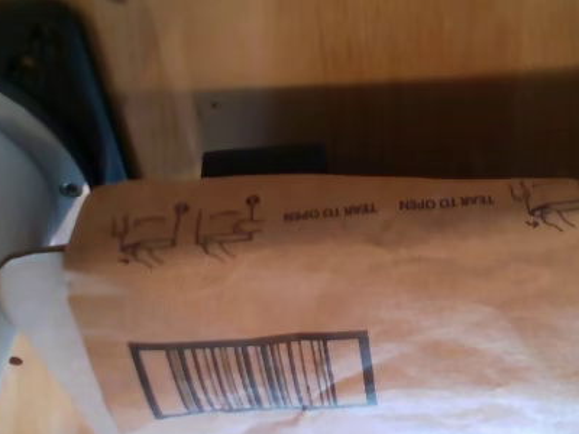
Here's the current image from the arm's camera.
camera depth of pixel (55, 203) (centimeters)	35.5
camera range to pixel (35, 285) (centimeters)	28.0
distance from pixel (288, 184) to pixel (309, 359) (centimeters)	5.5
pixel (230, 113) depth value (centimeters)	33.9
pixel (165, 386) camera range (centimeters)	28.6
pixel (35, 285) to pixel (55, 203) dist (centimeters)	8.0
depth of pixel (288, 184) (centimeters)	26.8
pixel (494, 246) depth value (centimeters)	25.1
